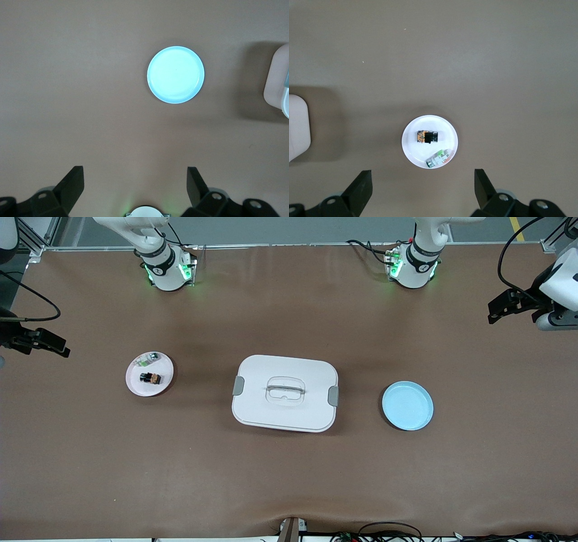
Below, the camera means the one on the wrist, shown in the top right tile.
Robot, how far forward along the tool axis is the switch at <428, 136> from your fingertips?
Roughly 0.389 m
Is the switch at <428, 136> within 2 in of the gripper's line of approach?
Nope
